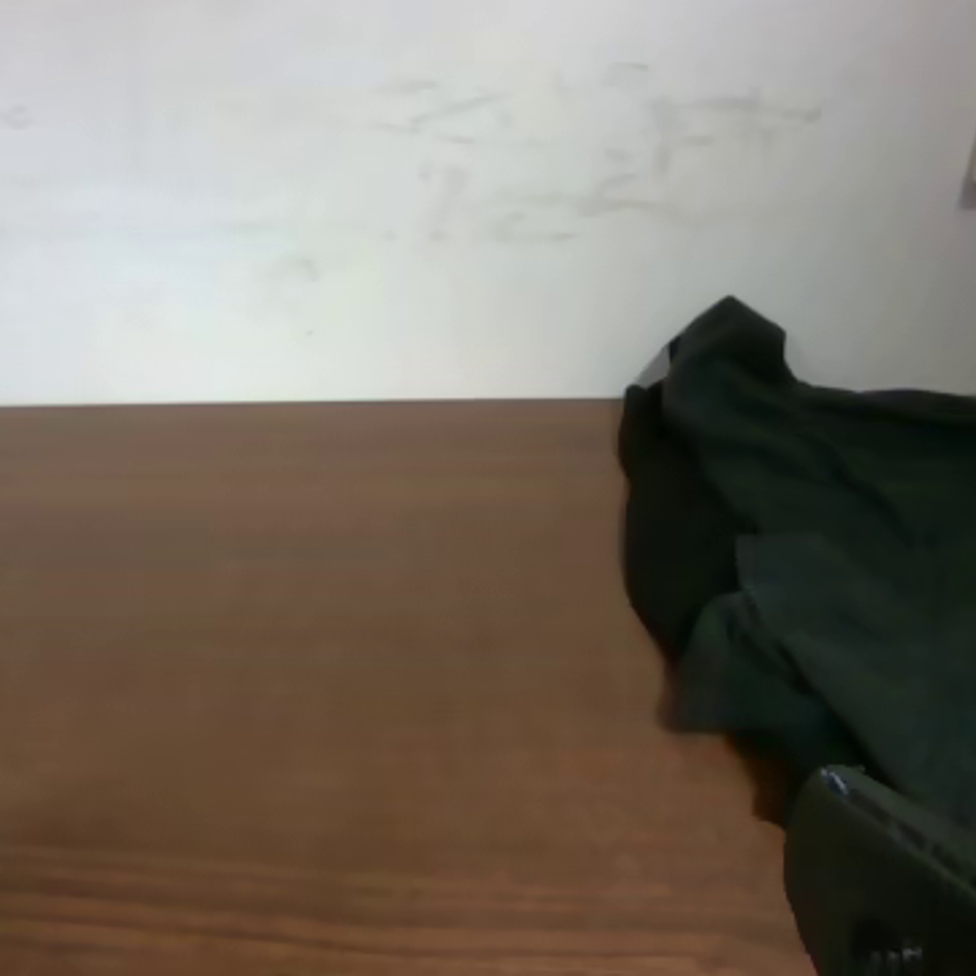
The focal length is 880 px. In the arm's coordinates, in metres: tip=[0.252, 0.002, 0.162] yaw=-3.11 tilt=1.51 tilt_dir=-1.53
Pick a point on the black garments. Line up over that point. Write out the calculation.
Black garments: pixel (958, 597)
Spot straight below the gripper: below the picture
Error right in the picture ≈ 0.232 m
Error up in the picture ≈ 0.234 m
Picture right, in the arm's axes = (cos(yaw), sin(yaw)) = (cos(-3.11), sin(-3.11)) = (-1.000, -0.032)
Picture up, in the arm's axes = (-sin(yaw), cos(yaw)) = (0.032, -1.000)
Move = error right * picture right + error up * picture up = 0.232 * (-1.000, -0.032) + 0.234 * (0.032, -1.000) = (-0.225, -0.241) m
New position = tip + move = (0.252, 0.002) + (-0.225, -0.241) = (0.027, -0.239) m
Length of the move = sqrt((-0.225)^2 + (-0.241)^2) = 0.330 m
Lined up to begin with (within 0.02 m)? 0.330 >= 0.02, so no
